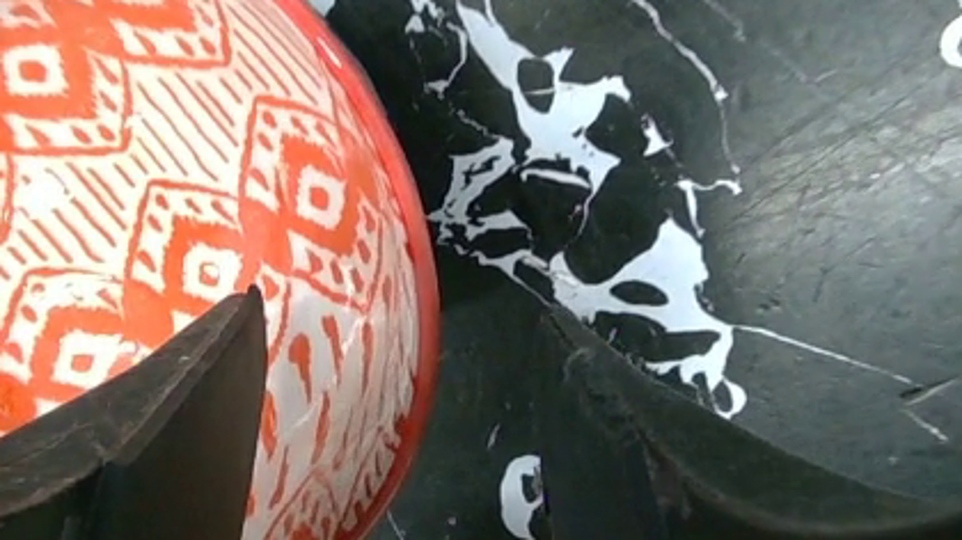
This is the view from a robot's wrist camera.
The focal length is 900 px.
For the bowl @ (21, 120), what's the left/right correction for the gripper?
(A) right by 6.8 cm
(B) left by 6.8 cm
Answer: (B) left by 6.8 cm
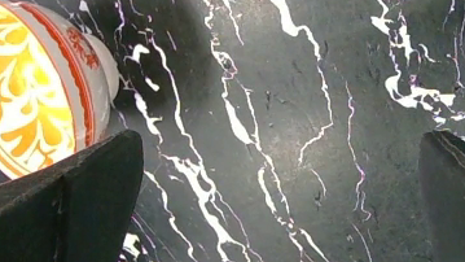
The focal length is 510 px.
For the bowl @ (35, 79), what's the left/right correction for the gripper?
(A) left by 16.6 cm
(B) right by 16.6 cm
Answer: (A) left by 16.6 cm
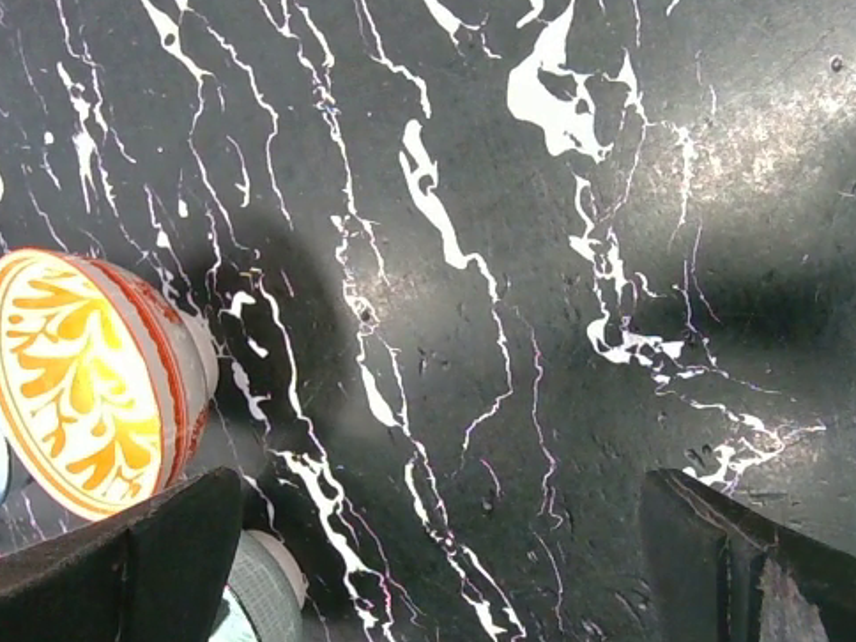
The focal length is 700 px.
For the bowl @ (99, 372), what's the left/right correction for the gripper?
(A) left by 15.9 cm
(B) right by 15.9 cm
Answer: (A) left by 15.9 cm
